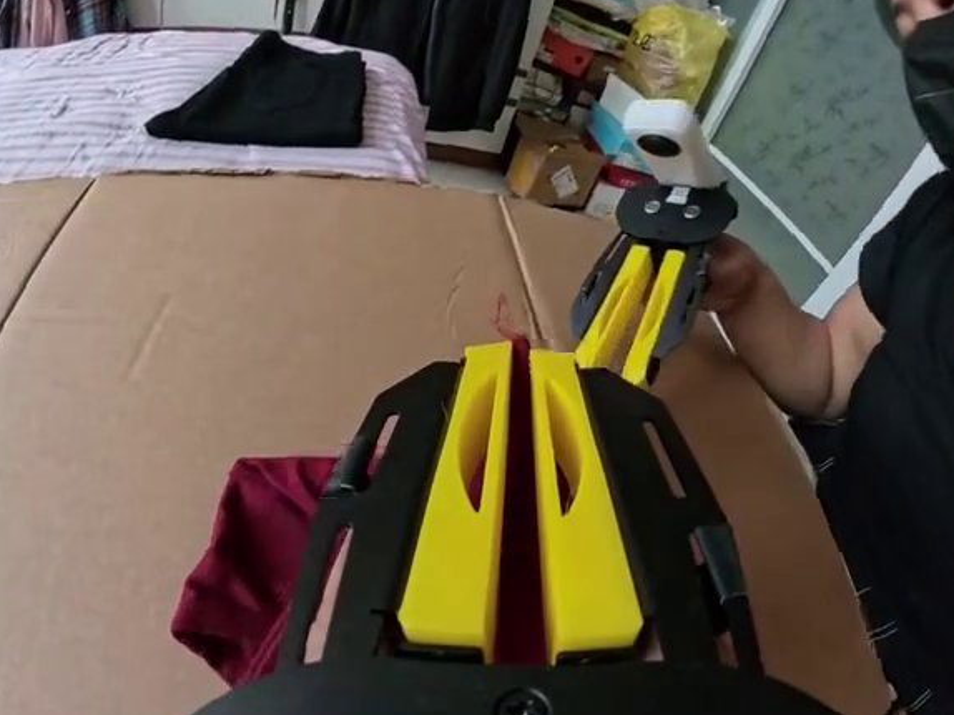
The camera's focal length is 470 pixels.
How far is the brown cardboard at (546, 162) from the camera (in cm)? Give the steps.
Actual size ~ 47.7 cm
Edge pixels: (514, 154), (598, 176)
Size in the image = sqrt((598 - 514)**2 + (176 - 154)**2) = 87 px
Depth = focal length * actual size / size in the image = 470 * 47.7 / 87 = 257.7 cm
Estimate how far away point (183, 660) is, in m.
0.237
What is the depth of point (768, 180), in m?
1.967
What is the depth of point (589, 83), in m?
2.552
